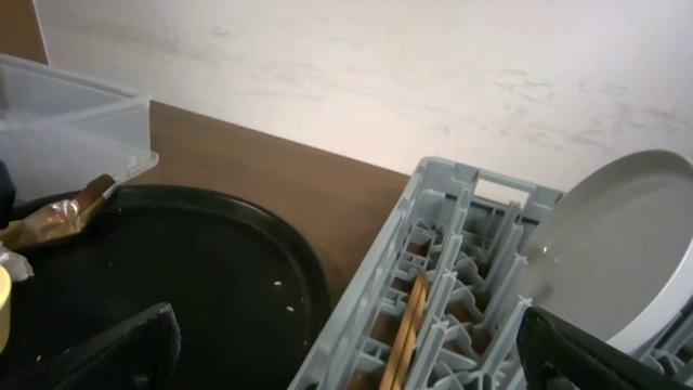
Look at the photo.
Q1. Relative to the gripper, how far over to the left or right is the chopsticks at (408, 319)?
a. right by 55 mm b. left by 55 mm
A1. a.

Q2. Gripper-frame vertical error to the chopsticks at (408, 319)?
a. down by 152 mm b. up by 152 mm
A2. a.

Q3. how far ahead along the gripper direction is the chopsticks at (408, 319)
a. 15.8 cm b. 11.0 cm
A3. a.

